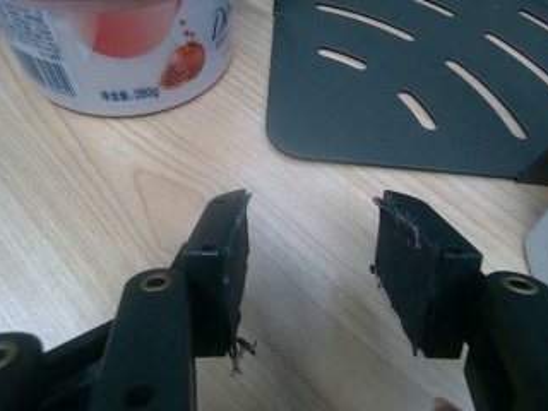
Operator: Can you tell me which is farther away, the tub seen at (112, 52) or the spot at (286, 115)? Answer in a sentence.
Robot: Looking at the tub seen at (112, 52) and the spot at (286, 115), the one further back is the spot at (286, 115).
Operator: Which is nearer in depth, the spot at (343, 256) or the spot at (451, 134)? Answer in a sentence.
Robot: Measured from the camera, the closer of the spot at (343, 256) and the spot at (451, 134) is the spot at (343, 256).
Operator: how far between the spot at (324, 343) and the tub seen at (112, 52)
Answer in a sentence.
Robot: The actual distance between the spot at (324, 343) and the tub seen at (112, 52) is close to 11.6 centimeters.
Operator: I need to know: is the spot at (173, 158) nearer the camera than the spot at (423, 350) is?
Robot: no
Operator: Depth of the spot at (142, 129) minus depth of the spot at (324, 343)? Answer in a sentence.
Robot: Relative to the camera, the spot at (142, 129) is deeper than the spot at (324, 343) by 4.0 centimeters.
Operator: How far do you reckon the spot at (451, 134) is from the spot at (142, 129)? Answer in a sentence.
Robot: The spot at (451, 134) and the spot at (142, 129) are 12.8 centimeters apart.
